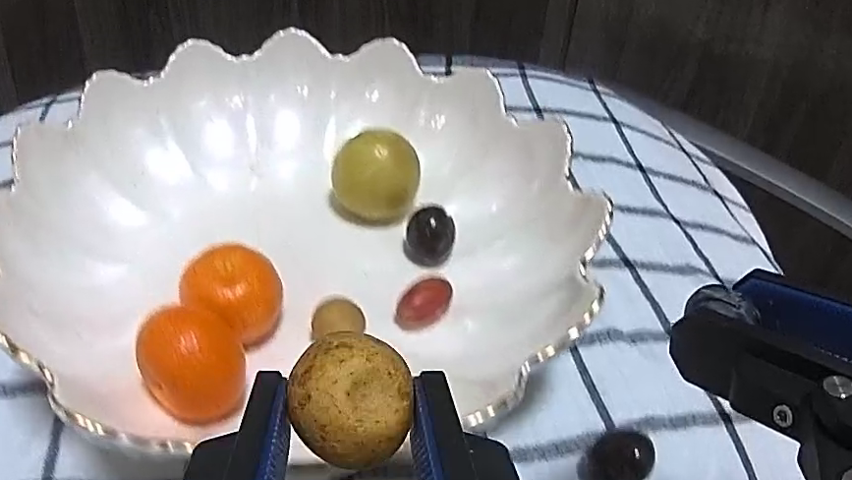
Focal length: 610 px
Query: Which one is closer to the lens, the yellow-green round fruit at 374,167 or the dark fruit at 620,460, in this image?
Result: The dark fruit.
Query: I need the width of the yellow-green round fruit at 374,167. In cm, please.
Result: 4.5 centimetres.
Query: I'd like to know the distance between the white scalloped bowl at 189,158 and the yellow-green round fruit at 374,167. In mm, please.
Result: 113 millimetres.
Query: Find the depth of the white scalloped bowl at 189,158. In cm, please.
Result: 34.2 centimetres.
